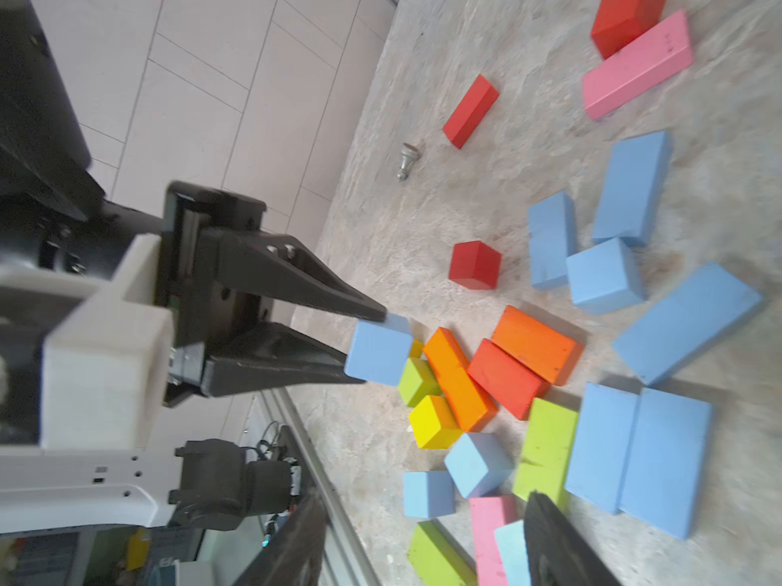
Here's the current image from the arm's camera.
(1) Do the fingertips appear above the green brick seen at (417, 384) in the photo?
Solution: no
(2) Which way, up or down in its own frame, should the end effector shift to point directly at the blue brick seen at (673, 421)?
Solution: down
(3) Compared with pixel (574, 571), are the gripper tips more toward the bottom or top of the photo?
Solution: top
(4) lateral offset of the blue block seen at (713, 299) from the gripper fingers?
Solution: right by 0.138 metres
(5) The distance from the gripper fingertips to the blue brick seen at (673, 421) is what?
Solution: around 0.140 metres
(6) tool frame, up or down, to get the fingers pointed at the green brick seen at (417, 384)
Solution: down
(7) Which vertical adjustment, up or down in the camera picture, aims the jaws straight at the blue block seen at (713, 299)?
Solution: up
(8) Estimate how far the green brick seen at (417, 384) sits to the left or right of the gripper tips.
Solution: left by 0.009 metres
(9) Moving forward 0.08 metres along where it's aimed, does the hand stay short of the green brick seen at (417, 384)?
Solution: yes
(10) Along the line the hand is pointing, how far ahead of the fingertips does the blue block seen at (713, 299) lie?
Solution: around 0.086 metres
